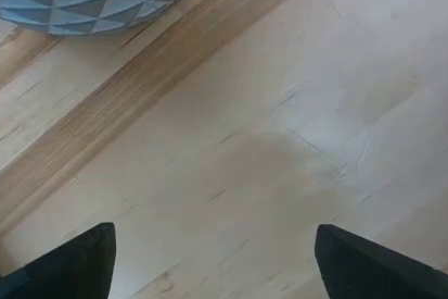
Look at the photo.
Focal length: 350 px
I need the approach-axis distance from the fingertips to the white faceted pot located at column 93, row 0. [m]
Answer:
Roughly 0.026 meters
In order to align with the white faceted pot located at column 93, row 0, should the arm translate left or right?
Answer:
Left
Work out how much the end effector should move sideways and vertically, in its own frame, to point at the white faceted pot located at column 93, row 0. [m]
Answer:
Left 0.039 meters / up 0.070 meters
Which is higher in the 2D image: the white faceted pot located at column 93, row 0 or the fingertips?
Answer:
The white faceted pot located at column 93, row 0
